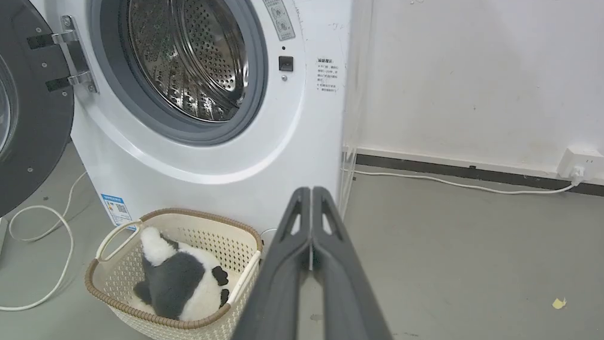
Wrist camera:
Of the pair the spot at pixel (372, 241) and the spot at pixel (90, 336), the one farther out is the spot at pixel (372, 241).
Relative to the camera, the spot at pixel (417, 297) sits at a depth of 644 millimeters.
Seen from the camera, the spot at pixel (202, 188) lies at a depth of 619 millimeters.
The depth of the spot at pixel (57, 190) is 1000 millimeters.
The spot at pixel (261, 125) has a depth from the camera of 522 millimeters.
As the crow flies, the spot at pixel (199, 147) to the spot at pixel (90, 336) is 444 millimeters.
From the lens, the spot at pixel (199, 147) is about 590 millimeters away.
